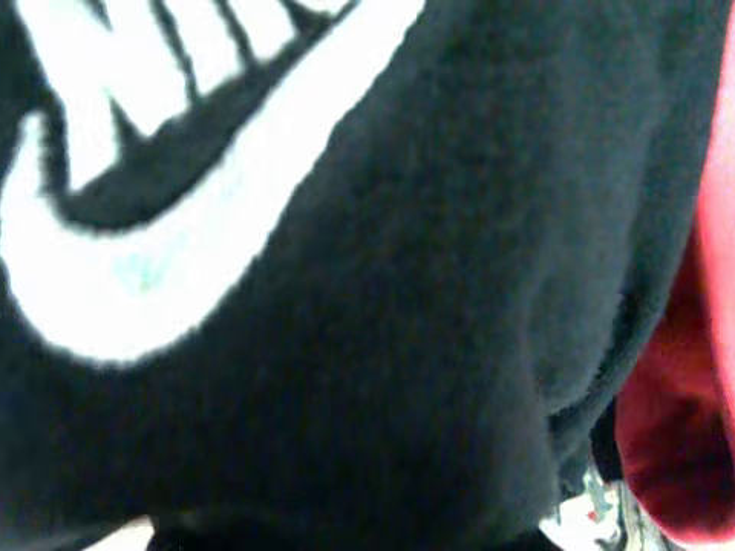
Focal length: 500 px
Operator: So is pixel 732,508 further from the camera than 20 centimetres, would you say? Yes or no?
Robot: No.
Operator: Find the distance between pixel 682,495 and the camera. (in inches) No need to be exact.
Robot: 4 inches.
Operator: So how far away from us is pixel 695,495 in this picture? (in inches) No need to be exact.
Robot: 4 inches.
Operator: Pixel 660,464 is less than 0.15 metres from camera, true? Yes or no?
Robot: Yes.
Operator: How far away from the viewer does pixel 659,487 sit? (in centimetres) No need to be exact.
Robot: 11 centimetres.
